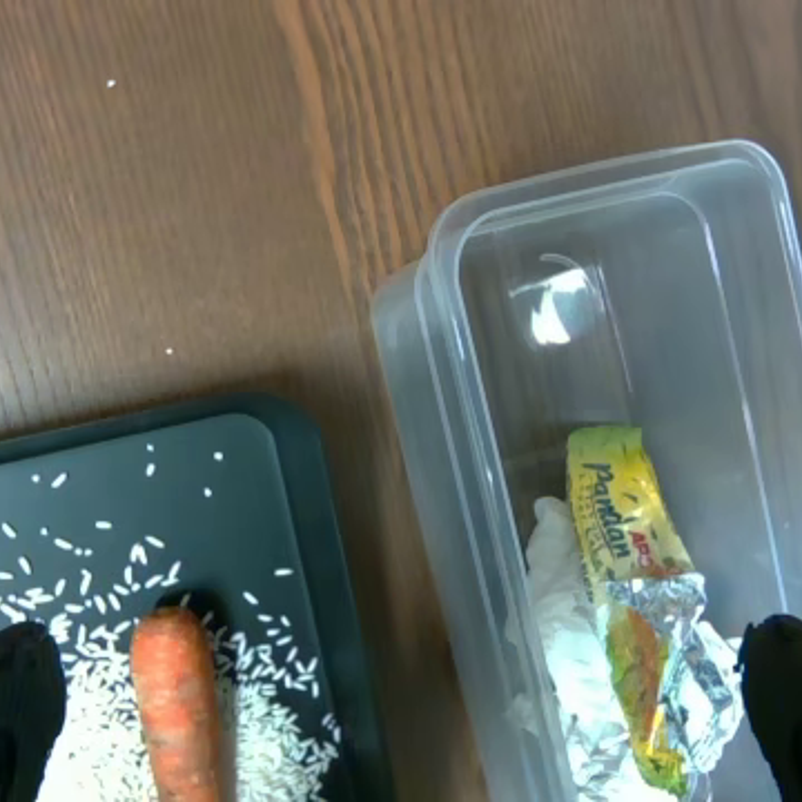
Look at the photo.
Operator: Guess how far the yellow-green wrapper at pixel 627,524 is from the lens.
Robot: around 31.5 cm
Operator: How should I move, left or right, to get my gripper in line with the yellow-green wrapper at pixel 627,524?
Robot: right
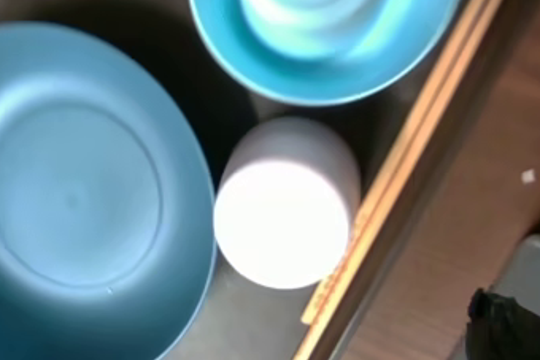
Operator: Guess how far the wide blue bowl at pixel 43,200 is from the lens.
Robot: around 32.2 cm
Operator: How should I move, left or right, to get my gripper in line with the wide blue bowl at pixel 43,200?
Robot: left
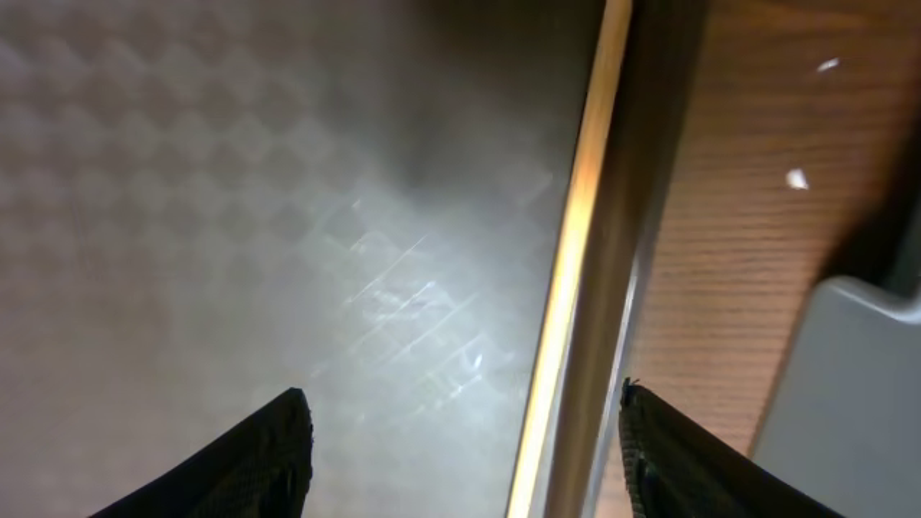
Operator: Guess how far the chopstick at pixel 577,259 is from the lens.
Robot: around 14.6 cm
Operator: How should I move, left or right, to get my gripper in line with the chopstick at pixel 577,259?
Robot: right
